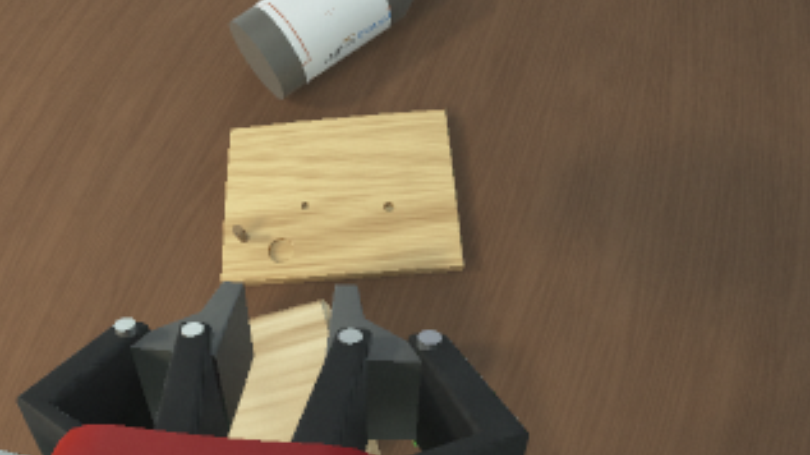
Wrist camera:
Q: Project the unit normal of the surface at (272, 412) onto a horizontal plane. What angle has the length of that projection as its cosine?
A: about 90 degrees
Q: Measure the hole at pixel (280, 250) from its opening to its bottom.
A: about 0.003 metres
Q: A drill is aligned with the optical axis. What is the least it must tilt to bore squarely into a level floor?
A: about 22 degrees
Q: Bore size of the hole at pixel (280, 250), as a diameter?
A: about 0.013 metres
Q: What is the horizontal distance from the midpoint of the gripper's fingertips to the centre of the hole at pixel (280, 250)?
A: about 0.071 metres
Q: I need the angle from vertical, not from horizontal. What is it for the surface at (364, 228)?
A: about 90 degrees
